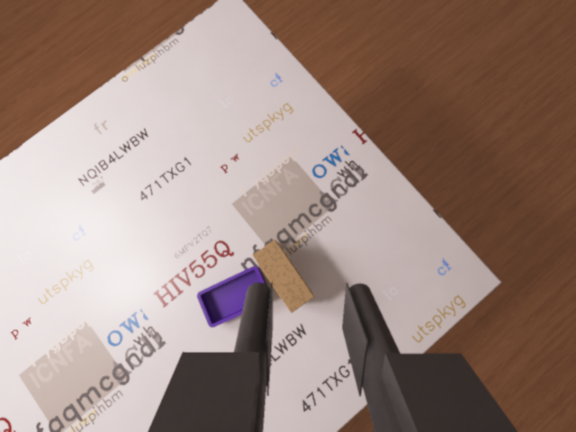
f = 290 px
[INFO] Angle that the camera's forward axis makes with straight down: 8°
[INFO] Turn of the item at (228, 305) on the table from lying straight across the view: 25°
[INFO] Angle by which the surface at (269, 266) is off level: 0°
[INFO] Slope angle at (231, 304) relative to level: 0°
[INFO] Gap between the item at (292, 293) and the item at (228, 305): 7 millimeters
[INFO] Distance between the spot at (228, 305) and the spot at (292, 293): 98 millimeters
